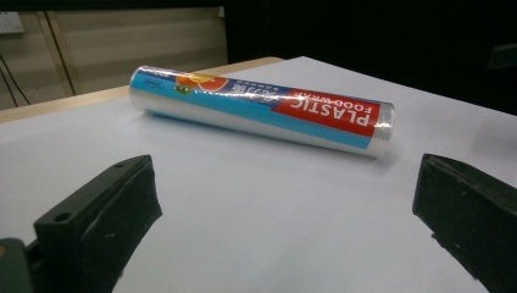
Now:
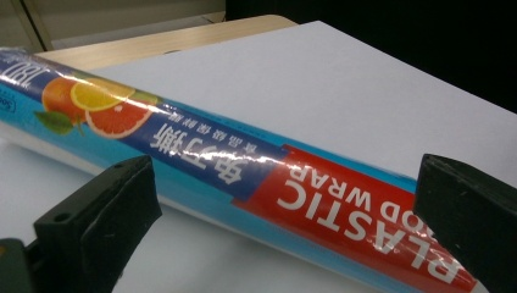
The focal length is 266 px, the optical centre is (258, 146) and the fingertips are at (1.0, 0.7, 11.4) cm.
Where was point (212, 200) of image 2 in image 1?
[261, 111]
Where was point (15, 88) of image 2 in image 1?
[162, 78]
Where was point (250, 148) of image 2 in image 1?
[275, 89]
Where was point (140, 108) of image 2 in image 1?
[222, 79]
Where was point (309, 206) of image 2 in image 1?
[304, 105]
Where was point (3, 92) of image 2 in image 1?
[156, 80]
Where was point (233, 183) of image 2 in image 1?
[270, 101]
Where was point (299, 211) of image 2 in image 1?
[300, 107]
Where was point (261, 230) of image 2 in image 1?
[284, 121]
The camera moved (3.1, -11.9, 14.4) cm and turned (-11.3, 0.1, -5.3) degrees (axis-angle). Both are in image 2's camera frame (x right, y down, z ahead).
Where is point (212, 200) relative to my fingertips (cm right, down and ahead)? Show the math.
In image 1: (261, 111)
Lens distortion: small
With the camera's turn undone = (261, 111) rotated by (11.3, -0.1, 5.3) degrees = (267, 56)
Parallax in y = 56 - 200 = -144 px
Pixels from centre = 56 - 146 = -90 px
Depth = (focal length * move down - pixels from centre * move ahead) / parallax = (266 * (-11.9) - (-90) * 14.4) / (-144) = (-3165.4 - (-1296)) / (-144) = -1869.4 / (-144) = 13.0 cm
Right of the camera = (x - centre x) * depth / focal length = (212 - 258) * 13.0 / 266 = -2.2 cm
Down from the camera = (y - centre y) * depth / focal length = (200 - 146) * 13.0 / 266 = 2.6 cm
Offset = (right, down, depth) - fingertips = (-2.2, 2.6, 13.0) - (1.0, 0.7, 11.4) = (-3.2, 1.9, 1.6) cm
Would the fingertips close on that exact spot? no
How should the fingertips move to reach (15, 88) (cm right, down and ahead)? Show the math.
In image 1: (162, 78)
Lens distortion: small
With the camera's turn undone = (162, 78) rotated by (11.3, -0.1, 5.3) degrees = (164, 9)
Parallax in x = 164 - 15 = 149 px
Pixels from centre = 164 - 258 = -94 px
Depth = (focal length * move right - pixels from centre * move ahead) / parallax = (266 * 3.1 - (-94) * 14.4) / 149 = (824.6 - (-1353.6)) / 149 = 2178.2 / 149 = 14.6 cm
Right of the camera ≈ -13.5 cm
Down from the camera ≈ -3.2 cm
Offset = (right, down, depth) - fingertips = (-13.5, -3.2, 14.6) - (1.0, 0.7, 11.4) = (-14.5, -3.9, 3.2) cm
Would the fingertips close on that exact spot? no
